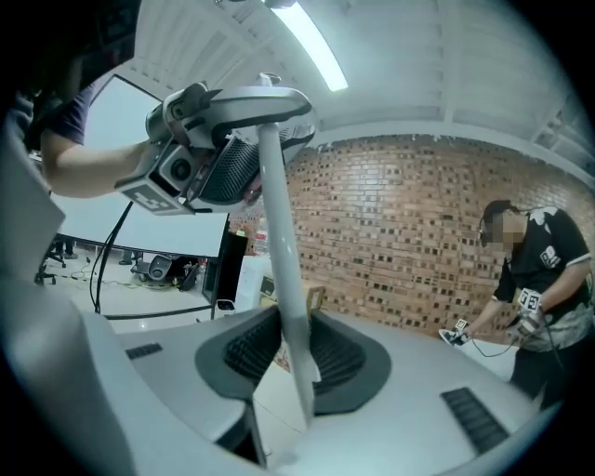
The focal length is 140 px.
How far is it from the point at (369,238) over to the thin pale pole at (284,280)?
4.2 ft.
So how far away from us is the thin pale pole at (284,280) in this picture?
0.3 ft.
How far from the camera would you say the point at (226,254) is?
5.9 ft.
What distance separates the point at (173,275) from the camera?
5.7 ft.
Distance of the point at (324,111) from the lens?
4.9 ft.
